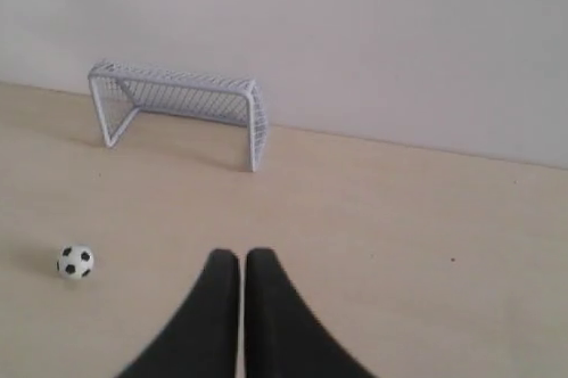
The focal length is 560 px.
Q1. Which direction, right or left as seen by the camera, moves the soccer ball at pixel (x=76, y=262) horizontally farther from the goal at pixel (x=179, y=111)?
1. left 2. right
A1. 1. left

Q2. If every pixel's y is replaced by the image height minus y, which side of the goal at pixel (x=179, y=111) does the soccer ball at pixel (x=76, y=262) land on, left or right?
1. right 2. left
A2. 2. left

